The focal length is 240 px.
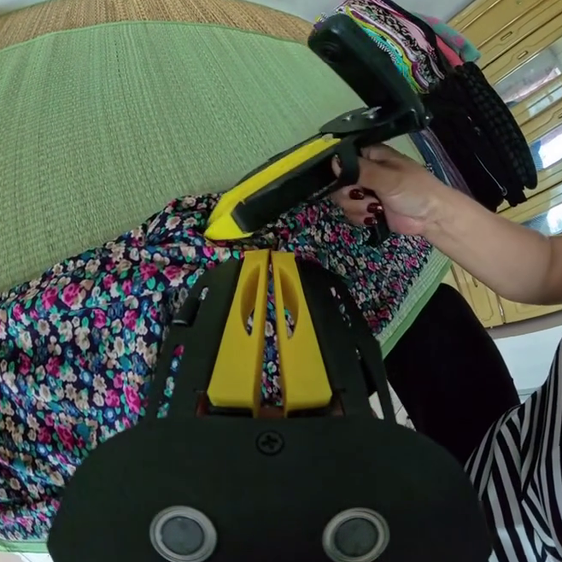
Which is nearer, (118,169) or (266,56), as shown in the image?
(118,169)

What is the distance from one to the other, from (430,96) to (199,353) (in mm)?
835

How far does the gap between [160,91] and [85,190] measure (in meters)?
0.174

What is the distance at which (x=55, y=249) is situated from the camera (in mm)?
153

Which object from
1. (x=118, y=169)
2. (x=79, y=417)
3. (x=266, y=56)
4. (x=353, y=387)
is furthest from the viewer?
(x=266, y=56)

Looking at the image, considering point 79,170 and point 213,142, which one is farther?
point 213,142

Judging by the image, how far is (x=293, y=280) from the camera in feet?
0.341

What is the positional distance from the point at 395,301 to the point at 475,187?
1.851 feet

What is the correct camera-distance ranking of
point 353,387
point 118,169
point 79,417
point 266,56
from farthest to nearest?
point 266,56
point 118,169
point 79,417
point 353,387

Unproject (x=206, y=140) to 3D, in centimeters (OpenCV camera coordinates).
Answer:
(-9.0, -17.0, 25.3)

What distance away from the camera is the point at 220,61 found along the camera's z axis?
0.963 ft

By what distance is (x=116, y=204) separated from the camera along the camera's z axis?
18.9 cm

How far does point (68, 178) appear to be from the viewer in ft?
0.539

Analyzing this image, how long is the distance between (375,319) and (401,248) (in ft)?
0.489

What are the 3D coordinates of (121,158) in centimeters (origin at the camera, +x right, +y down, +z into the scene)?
(-16.5, -12.5, 19.6)

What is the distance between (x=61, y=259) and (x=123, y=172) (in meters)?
0.106

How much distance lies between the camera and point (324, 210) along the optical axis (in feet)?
1.007

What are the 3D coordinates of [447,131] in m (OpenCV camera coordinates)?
(0.496, -0.421, 0.519)

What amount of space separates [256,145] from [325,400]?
12.42 inches

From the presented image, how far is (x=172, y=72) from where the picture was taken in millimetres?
244

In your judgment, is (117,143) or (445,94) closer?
(117,143)

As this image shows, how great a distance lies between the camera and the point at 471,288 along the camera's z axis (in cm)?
135.5

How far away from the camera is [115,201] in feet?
0.619
